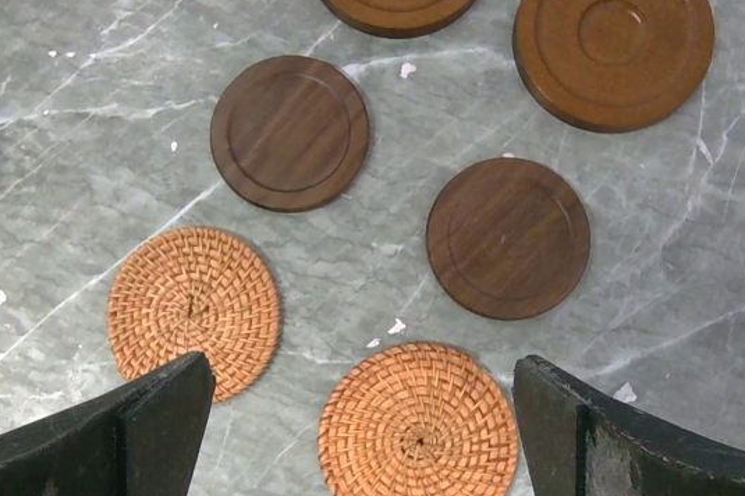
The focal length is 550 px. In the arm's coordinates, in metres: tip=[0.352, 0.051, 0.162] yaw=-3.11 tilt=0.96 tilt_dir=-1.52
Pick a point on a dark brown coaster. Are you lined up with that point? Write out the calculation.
Dark brown coaster: at (290, 124)
Spot straight below the gripper: (385, 351)
Error right in the picture ~ -0.053 m
Error up in the picture ~ 0.126 m
Picture right, in the arm's axes = (cos(yaw), sin(yaw)) = (cos(-3.11), sin(-3.11)) = (-1.000, -0.032)
Picture up, in the arm's axes = (-sin(yaw), cos(yaw)) = (0.032, -1.000)
Move = error right * picture right + error up * picture up = -0.053 * (-1.000, -0.032) + 0.126 * (0.032, -1.000) = (0.057, -0.124) m
New position = tip + move = (0.352, 0.051) + (0.057, -0.124) = (0.409, -0.073) m
Length of the move = sqrt(0.057**2 + (-0.124)**2) = 0.136 m
Lined up (within 0.02 m)? 0.136 >= 0.02, so no
